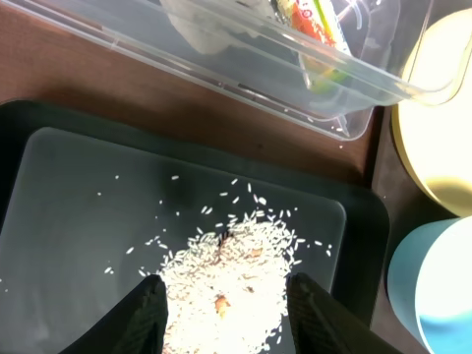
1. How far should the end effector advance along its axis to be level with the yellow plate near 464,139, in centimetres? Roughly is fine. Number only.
20
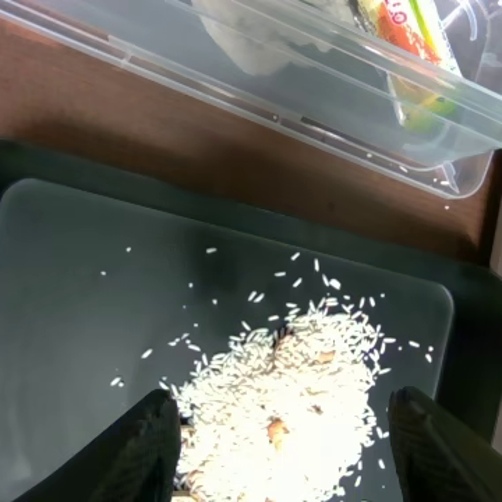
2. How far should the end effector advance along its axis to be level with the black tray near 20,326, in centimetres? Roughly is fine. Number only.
11
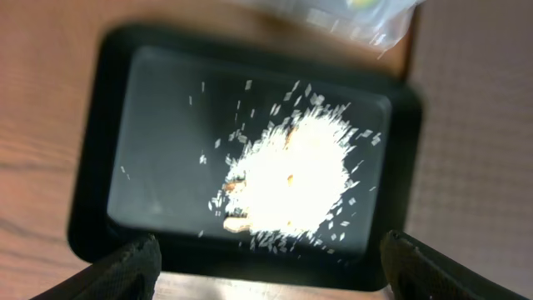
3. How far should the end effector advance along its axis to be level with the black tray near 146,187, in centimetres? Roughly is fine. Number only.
13
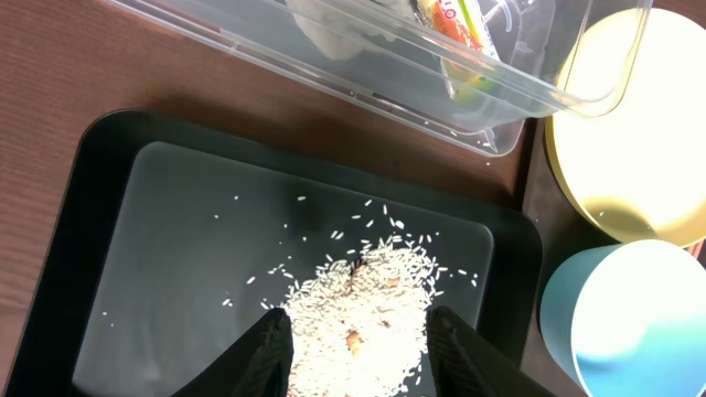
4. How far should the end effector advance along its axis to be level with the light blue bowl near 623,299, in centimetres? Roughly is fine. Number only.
14
